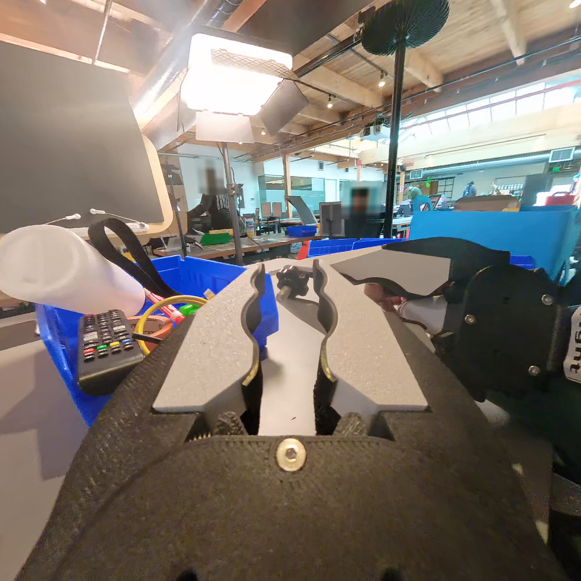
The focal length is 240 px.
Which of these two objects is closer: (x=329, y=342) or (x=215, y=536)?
(x=215, y=536)

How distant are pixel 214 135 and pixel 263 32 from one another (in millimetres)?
2643

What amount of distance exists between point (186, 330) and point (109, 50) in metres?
4.908

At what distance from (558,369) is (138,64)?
5.046 m

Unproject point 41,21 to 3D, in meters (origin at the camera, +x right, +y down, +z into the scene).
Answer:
(-2.864, -3.094, 2.808)

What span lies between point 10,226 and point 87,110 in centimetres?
29.6

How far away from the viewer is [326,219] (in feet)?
7.374

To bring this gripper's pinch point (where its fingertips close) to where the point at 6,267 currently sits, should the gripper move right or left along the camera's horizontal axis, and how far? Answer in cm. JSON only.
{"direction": "left", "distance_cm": 24.4}

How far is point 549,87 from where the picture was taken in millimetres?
4099

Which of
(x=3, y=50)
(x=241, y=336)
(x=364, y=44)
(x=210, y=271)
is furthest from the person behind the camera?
(x=364, y=44)

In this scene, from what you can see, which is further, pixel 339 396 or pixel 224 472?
pixel 339 396

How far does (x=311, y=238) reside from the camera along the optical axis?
2609 mm

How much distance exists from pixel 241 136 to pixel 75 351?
71.6cm

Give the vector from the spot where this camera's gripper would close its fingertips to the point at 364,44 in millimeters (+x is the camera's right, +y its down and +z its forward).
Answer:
(404, -1323, 1174)

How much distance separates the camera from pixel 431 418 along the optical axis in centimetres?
6.0

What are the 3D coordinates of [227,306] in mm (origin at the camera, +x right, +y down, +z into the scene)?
(-25, 6, 98)

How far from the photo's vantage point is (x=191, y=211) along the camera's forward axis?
10.566ft

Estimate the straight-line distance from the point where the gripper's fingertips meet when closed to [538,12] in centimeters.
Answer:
579.3

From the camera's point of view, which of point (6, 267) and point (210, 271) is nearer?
point (6, 267)

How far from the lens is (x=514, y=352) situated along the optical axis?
5.37 inches

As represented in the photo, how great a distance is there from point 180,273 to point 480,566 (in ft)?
1.735

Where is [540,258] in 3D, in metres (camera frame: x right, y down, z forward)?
(0.634, -0.080, 0.617)

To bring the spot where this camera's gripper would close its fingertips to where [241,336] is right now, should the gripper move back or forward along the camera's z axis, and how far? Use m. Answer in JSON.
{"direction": "back", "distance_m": 0.068}

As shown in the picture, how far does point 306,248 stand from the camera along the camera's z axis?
416.6cm

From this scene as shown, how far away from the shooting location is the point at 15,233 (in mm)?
215

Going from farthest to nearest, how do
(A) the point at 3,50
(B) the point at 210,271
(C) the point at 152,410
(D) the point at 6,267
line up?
(A) the point at 3,50 → (B) the point at 210,271 → (D) the point at 6,267 → (C) the point at 152,410

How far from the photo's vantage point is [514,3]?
3051 mm
